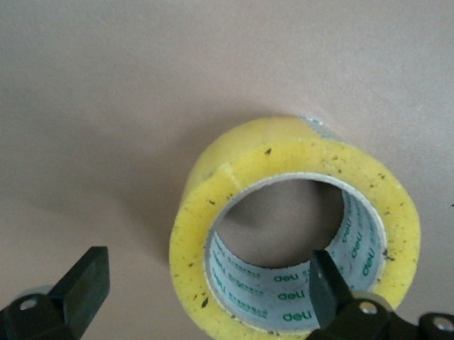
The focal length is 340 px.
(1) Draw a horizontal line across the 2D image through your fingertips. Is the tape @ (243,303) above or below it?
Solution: Below
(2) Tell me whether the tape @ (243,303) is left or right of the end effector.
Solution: Right
